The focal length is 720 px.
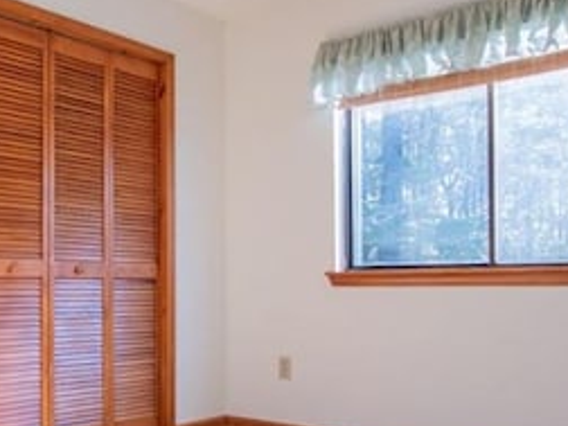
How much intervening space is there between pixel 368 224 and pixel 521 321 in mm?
851

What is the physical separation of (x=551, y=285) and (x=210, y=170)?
1800 mm

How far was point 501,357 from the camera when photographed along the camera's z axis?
3.28 metres

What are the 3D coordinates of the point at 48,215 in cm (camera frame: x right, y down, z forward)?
(-107, 0, 317)

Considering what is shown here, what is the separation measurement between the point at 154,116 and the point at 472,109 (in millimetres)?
1528

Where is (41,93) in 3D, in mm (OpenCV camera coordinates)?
(-1104, -551, 3208)

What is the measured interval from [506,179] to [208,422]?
192 cm

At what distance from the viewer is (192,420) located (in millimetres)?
3811

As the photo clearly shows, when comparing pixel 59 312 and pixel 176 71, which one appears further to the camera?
pixel 176 71

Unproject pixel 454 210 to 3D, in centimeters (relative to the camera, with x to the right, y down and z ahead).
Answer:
(74, 0, 352)

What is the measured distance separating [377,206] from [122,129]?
1.32 meters

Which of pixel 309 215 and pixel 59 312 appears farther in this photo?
pixel 309 215

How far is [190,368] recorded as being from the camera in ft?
12.6

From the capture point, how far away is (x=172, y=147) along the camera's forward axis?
12.6ft

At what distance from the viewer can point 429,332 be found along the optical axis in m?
3.46

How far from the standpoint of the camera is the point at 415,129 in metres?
3.67

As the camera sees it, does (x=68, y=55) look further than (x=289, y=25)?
No

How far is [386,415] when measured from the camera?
3524 mm

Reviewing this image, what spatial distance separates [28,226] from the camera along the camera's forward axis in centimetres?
308

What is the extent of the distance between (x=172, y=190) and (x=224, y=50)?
96 centimetres

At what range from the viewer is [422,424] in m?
3.43
